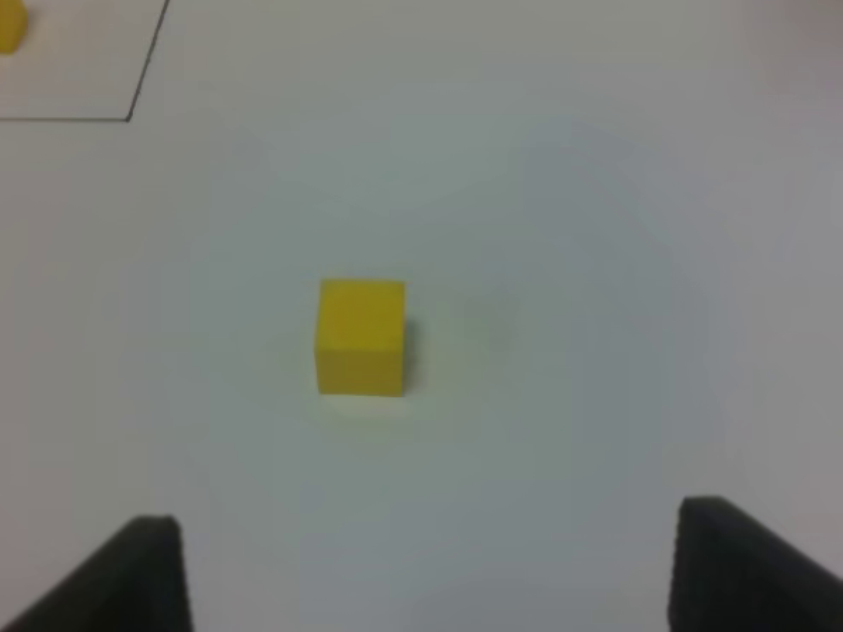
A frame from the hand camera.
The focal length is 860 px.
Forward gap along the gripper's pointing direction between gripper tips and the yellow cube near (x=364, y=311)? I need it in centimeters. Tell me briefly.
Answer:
Roughly 26.5 cm ahead of the tips.
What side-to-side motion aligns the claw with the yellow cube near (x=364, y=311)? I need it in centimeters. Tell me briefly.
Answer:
From here, 0.8 cm left.
